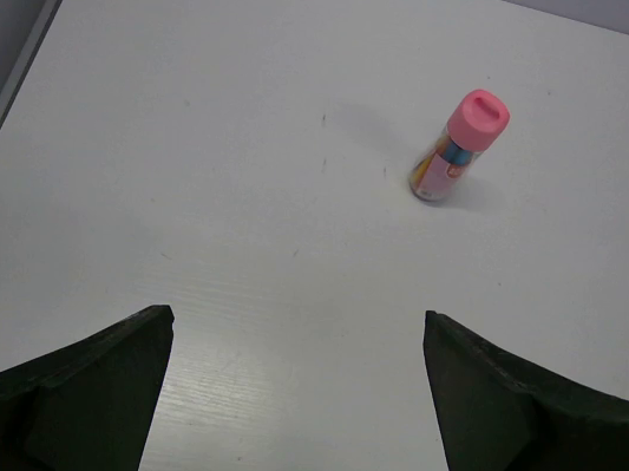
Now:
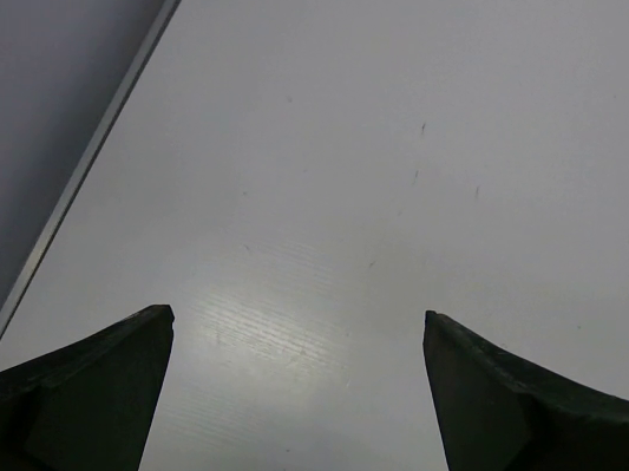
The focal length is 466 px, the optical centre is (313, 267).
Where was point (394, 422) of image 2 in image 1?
[345, 405]
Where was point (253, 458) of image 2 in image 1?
out of view
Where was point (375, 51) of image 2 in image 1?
[266, 51]
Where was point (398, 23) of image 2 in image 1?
[283, 24]
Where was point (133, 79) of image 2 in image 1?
[11, 97]
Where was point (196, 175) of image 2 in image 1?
[96, 187]
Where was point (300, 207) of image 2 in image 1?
[213, 206]
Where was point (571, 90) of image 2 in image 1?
[451, 74]
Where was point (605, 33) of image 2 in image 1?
[470, 24]
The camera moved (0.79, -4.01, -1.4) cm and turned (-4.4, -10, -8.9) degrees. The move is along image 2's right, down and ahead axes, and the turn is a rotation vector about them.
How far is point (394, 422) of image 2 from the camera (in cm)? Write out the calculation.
Same point in image 1: (345, 405)
Lens distortion: small
Without the rotation = (345, 405) rotated by (4.4, 10, 8.9) degrees = (407, 379)
Parallax in y = 379 - 422 = -43 px
Pixels from centre = 379 - 267 = 112 px
Depth = (focal length * move down - pixels from centre * move ahead) / parallax = (466 * (-4.01) - 112 * (-1.4)) / (-43) = (-1868.66 - (-156.8)) / (-43) = -1711.86 / (-43) = 39.8 cm
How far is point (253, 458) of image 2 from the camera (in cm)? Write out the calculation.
Same point in image 1: out of view, so can't triangulate
Estimated depth ~ 38.9 cm
